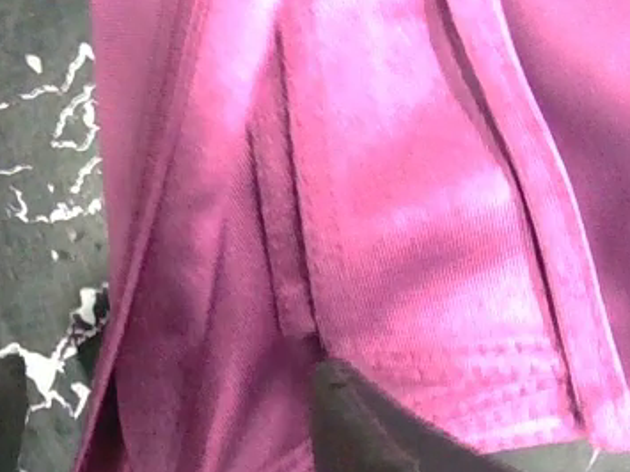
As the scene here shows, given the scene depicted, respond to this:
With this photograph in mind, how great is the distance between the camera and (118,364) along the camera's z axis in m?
0.130

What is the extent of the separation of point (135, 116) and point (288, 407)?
2.46 inches

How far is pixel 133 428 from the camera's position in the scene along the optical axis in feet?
0.434

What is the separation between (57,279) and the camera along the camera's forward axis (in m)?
0.161

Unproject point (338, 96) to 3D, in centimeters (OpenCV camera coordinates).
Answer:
(0.3, -2.4, 13.8)

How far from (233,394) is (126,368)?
23mm

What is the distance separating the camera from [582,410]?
0.138m

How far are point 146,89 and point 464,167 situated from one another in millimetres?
56

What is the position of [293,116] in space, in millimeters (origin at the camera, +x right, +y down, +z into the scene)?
(-4, -21, 138)

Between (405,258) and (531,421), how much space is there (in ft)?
0.122

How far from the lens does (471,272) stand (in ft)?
0.458

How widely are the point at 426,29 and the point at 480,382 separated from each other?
62 mm

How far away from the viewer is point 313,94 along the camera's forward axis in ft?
0.451

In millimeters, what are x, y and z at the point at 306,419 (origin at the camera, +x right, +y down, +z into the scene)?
(-2, 36, 149)

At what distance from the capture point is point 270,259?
146 millimetres

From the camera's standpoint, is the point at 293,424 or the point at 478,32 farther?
the point at 293,424

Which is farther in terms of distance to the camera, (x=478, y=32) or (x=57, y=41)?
(x=57, y=41)

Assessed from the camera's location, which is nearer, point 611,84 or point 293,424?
point 611,84

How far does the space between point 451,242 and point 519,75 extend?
0.097ft

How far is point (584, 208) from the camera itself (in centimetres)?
13.2

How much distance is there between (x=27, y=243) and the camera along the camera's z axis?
16.0cm
